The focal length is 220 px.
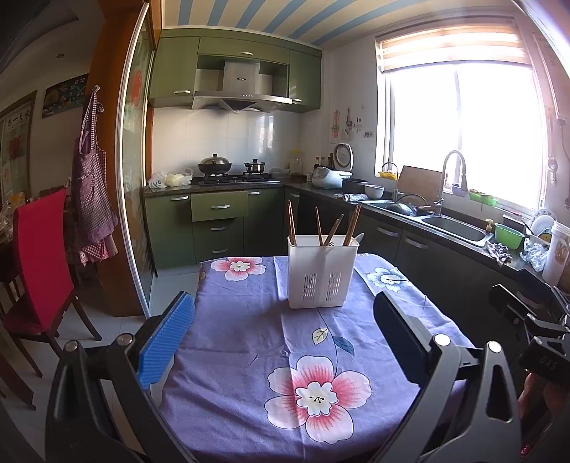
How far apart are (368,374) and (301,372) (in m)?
0.115

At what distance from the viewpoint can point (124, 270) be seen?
1104mm

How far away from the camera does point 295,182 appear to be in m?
2.117

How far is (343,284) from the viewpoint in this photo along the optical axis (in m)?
0.459

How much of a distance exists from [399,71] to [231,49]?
1.542 m

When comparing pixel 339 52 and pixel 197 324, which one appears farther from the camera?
pixel 339 52

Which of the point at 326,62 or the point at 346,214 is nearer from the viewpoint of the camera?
the point at 346,214

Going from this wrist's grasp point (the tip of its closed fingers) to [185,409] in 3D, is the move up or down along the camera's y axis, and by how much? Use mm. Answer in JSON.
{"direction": "down", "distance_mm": 220}

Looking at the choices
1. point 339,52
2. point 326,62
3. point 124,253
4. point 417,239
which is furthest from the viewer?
point 326,62

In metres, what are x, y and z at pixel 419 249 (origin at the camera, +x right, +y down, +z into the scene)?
(0.619, 0.072, 0.857)

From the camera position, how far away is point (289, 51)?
1713 mm

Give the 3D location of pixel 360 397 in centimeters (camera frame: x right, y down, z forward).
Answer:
(11.9, 25.4, 25.3)

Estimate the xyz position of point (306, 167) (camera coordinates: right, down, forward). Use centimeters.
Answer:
(26.4, -76.4, 247.7)

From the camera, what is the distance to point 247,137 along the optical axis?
89.57 inches

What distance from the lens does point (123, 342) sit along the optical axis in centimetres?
6.2

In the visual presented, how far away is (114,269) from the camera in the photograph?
3.560ft

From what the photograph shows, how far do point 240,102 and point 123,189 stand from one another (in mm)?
1379

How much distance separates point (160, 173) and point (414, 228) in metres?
2.011

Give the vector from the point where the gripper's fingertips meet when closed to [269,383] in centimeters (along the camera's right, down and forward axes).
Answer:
(-2.2, 20.2, 15.6)

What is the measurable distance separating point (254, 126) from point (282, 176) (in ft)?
2.193

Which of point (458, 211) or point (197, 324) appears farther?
point (458, 211)

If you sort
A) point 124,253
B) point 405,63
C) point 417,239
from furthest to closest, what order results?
point 405,63 > point 124,253 > point 417,239

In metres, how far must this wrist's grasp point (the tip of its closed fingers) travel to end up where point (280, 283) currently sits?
0.455

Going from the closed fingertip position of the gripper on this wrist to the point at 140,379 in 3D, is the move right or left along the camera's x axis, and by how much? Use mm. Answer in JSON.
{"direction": "left", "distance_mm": 52}

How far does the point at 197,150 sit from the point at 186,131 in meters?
0.247

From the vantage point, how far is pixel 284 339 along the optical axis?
380 mm

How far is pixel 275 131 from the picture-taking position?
2.391 meters
